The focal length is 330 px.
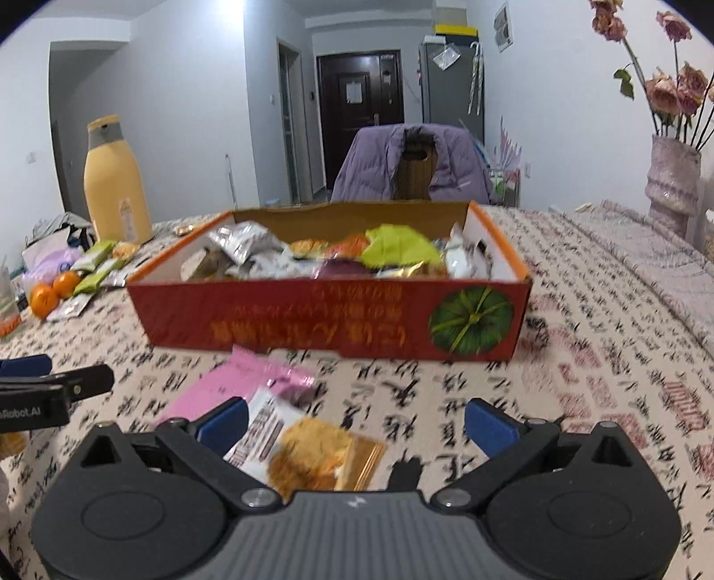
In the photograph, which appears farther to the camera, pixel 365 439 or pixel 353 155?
pixel 353 155

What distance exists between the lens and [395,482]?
0.522ft

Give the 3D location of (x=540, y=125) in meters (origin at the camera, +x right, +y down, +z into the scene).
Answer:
(0.927, -1.005, 1.283)

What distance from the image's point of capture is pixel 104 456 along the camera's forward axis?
0.07 meters

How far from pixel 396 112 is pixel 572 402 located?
15.325ft

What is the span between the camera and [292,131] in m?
3.29

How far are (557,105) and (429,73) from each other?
5.595ft

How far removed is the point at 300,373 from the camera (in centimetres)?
21.8

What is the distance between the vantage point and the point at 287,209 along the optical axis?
16.19 inches

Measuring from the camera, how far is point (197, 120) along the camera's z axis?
2236mm

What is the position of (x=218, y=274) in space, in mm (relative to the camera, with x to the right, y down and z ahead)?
(-139, -48, 309)

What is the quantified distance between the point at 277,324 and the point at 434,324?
110mm

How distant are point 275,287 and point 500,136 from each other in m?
2.47

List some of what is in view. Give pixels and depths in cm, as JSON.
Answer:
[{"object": "pink packet", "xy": [237, 384], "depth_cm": 20.1}, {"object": "tabletop", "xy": [580, 379], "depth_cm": 20.6}, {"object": "red snack box", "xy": [330, 319], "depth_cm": 22.6}]

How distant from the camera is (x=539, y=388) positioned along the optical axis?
205 mm

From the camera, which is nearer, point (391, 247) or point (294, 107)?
point (391, 247)

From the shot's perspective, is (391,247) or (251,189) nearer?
(391,247)

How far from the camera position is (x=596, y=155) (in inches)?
32.86
